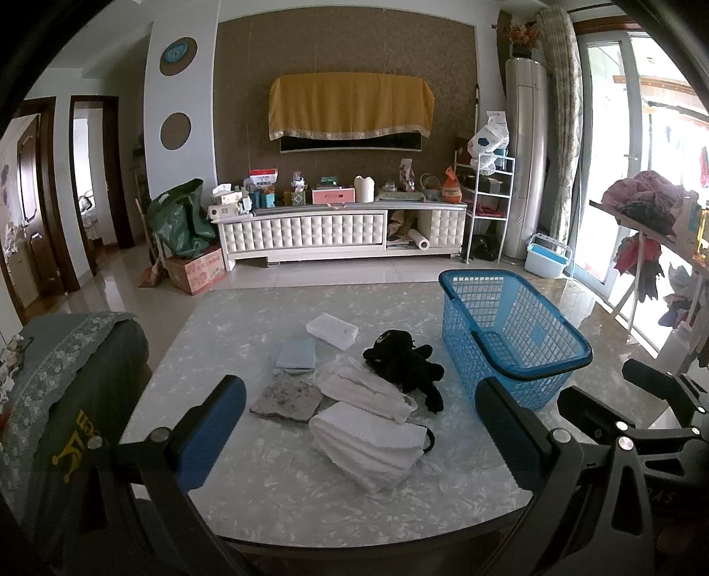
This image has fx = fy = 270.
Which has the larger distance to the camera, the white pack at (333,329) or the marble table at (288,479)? The white pack.
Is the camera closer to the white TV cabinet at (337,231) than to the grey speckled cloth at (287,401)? Nope.
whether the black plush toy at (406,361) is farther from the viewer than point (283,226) Nope.
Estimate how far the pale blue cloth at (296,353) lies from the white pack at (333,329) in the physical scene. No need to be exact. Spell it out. Nine centimetres.
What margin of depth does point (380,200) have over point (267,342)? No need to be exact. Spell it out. One hundred twenty-two centimetres.
